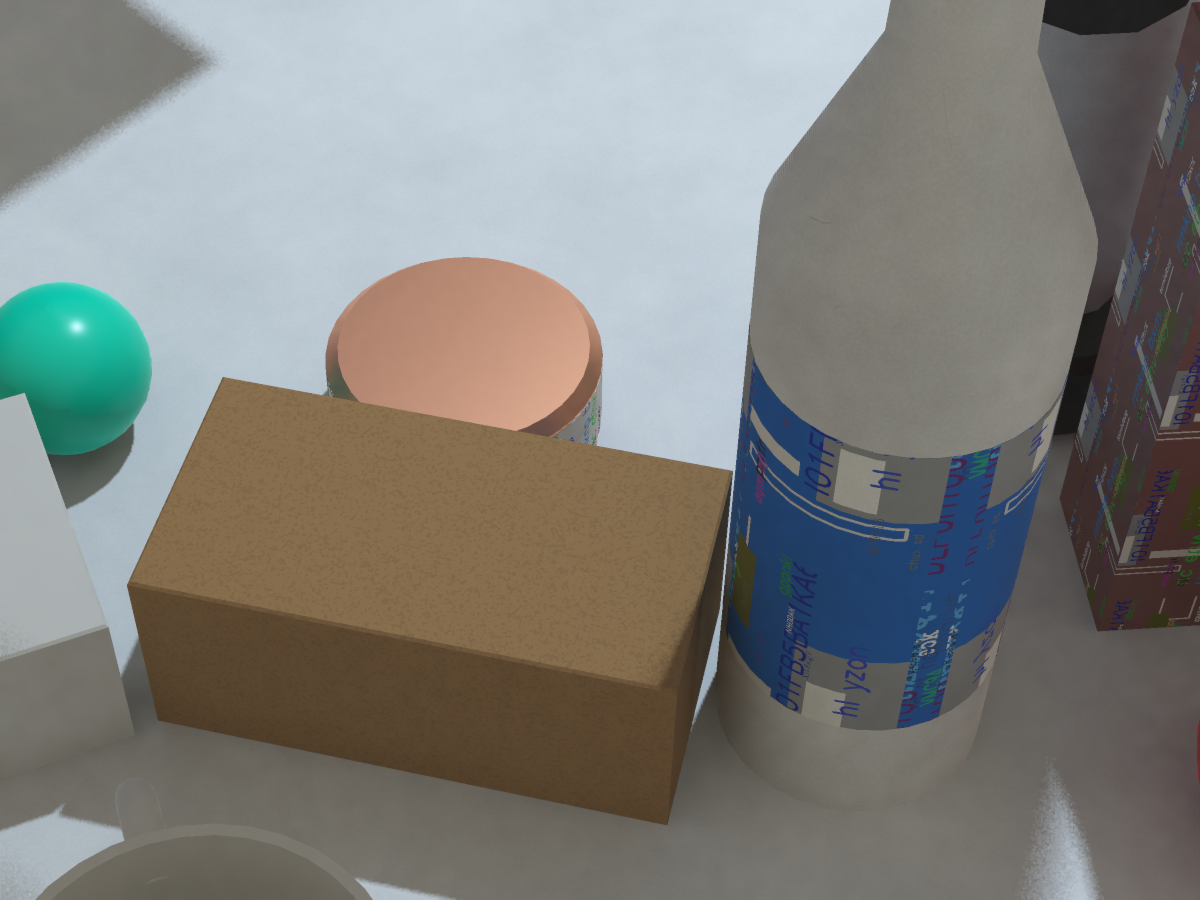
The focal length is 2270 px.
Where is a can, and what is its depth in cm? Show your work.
Location: (472, 348)
Edge pixels: (341, 315), (602, 363)
Size in the image = √((602 - 341)² + (363 - 315)²) = 265 px
Physical size ≈ 8.2 cm
Distance from the camera = focal length × physical size / size in the image = 2270 × 8.2 / 265 = 70.2 cm
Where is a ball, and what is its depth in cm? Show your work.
Location: (74, 364)
Edge pixels: (76, 283), (76, 453)
Size in the image = 453 - 283 = 170 px
Physical size ≈ 5.1 cm
Distance from the camera = focal length × physical size / size in the image = 2270 × 5.1 / 170 = 68.1 cm
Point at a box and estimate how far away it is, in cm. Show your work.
Location: (435, 597)
Edge pixels: (150, 535), (709, 650)
Size in the image = √((709 - 150)² + (650 - 535)²) = 571 px
Physical size ≈ 15.5 cm
Distance from the camera = focal length × physical size / size in the image = 2270 × 15.5 / 571 = 61.6 cm
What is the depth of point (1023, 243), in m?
0.482
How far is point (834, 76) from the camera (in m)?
0.834
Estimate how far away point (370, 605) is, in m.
0.592
